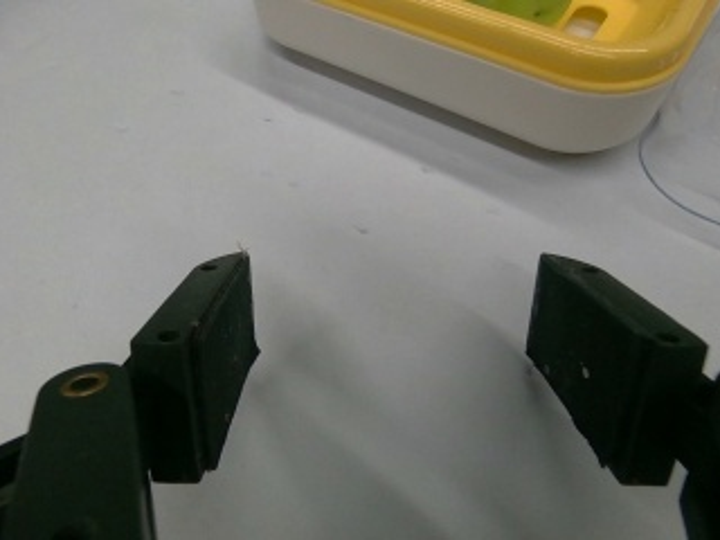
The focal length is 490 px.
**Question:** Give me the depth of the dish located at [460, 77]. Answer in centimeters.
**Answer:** approximately 12.9 cm

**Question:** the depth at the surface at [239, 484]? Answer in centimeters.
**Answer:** approximately 9.9 cm

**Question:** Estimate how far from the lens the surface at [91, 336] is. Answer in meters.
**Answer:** approximately 0.118 m

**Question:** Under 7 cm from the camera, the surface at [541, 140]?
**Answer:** nope

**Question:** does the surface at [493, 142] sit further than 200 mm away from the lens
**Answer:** nope

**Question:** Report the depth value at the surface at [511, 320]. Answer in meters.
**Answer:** approximately 0.115 m

